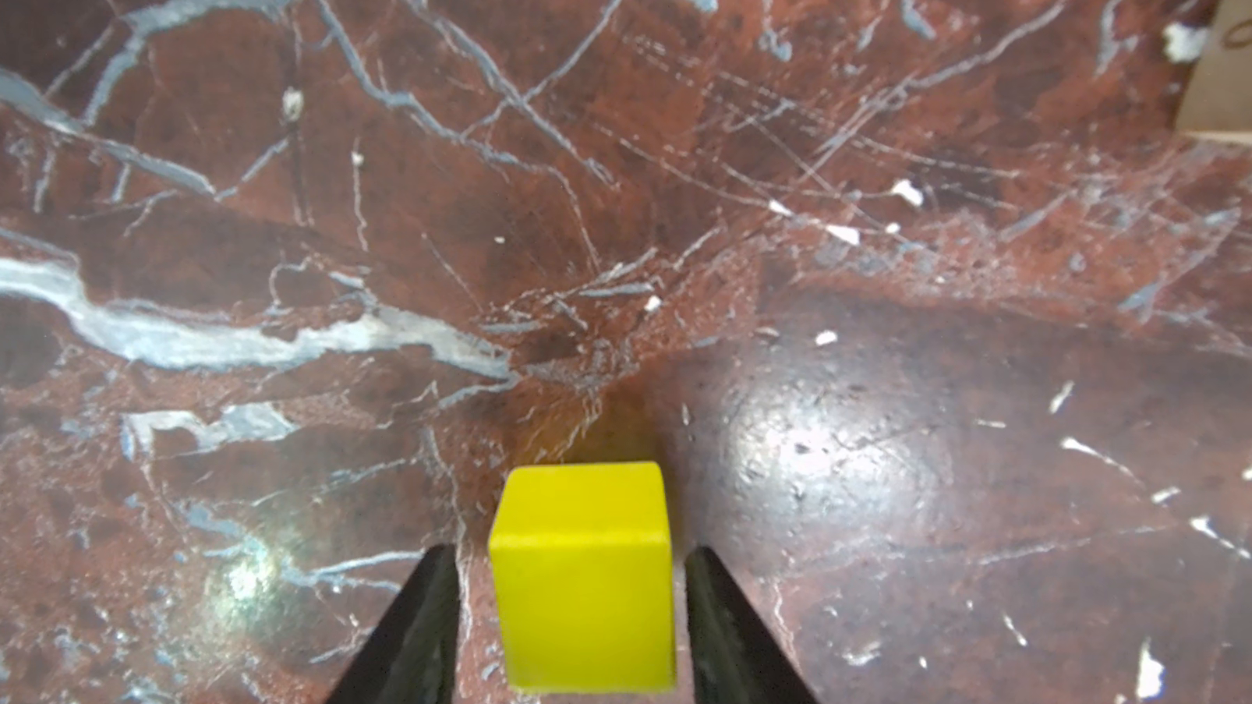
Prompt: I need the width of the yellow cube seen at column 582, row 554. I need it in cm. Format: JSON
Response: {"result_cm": 2.8}

